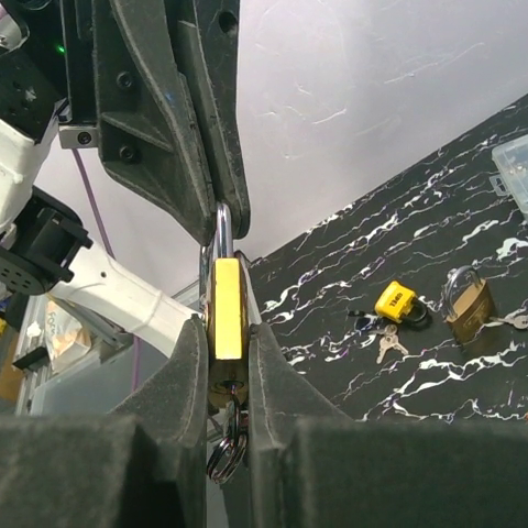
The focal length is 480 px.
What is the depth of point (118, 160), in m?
0.20
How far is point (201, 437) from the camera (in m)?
0.06
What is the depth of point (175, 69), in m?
0.16
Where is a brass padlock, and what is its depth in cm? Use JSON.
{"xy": [472, 308], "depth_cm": 54.6}
